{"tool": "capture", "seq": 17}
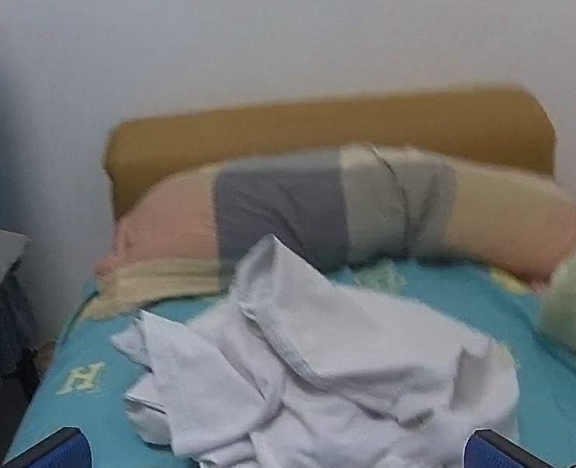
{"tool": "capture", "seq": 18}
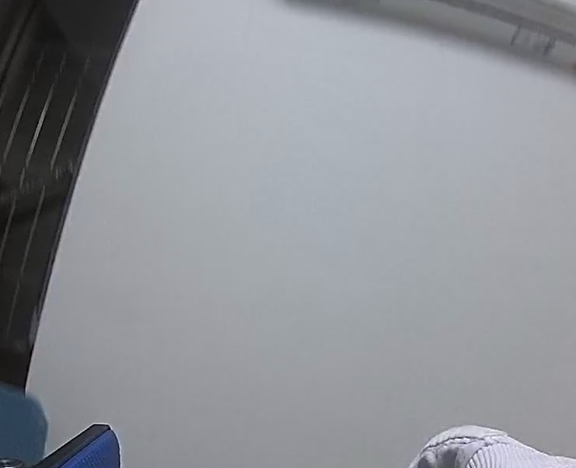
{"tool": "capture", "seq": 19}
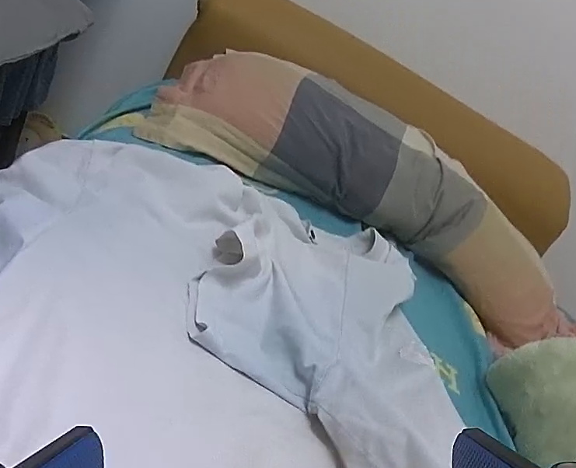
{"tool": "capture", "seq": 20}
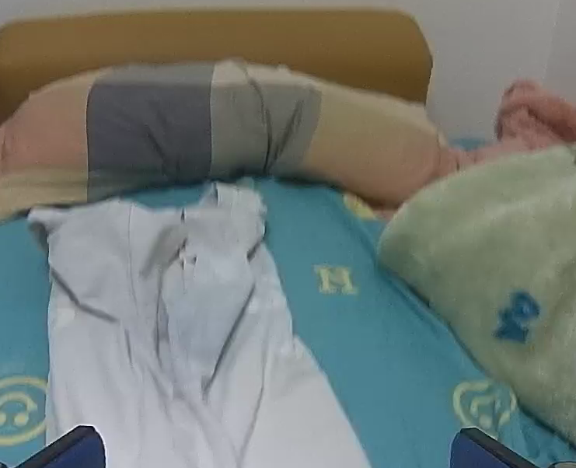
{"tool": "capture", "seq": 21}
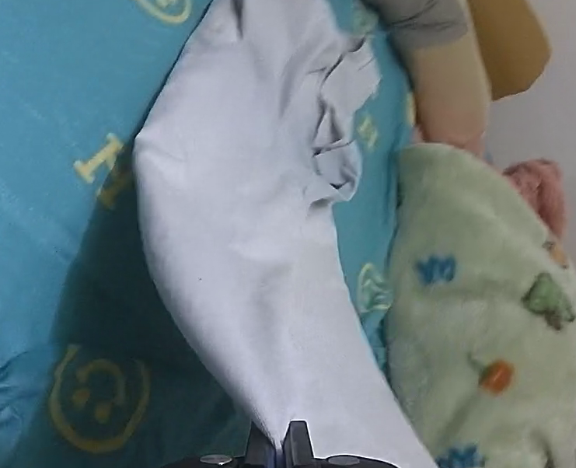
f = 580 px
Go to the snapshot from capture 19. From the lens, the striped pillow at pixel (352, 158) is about seventy-five centimetres away.
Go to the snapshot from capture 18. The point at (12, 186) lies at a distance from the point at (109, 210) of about thirty-four centimetres.
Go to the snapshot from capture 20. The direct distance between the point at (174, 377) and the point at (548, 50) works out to one hundred twenty-two centimetres.
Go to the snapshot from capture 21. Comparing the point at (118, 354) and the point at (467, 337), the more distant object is the point at (467, 337).
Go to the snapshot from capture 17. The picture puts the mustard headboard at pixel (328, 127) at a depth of one hundred centimetres.
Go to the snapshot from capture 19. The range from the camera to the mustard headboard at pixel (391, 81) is one hundred three centimetres.
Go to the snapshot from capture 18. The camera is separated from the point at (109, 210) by one hundred twenty-six centimetres.
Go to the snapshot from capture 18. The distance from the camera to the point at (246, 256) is one hundred twenty-four centimetres.
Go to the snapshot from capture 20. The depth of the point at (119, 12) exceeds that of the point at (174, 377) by fifty-nine centimetres.
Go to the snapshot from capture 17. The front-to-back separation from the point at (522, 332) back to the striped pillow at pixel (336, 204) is seventeen centimetres.
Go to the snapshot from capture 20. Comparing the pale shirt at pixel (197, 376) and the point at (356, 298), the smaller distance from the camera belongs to the pale shirt at pixel (197, 376).
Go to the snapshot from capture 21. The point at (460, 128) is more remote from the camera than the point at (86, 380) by sixty centimetres.
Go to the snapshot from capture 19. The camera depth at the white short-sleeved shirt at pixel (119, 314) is forty centimetres.
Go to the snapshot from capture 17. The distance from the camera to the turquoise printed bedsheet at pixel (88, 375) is fifty-three centimetres.
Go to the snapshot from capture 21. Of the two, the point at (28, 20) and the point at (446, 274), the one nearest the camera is the point at (28, 20).
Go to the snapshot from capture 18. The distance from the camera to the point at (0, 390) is ninety-nine centimetres.
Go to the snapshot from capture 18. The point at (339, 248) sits one hundred twenty-four centimetres from the camera.
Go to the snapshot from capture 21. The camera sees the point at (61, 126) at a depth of thirty-six centimetres.
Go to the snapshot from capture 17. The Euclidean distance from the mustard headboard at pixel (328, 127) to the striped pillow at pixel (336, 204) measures thirty-two centimetres.
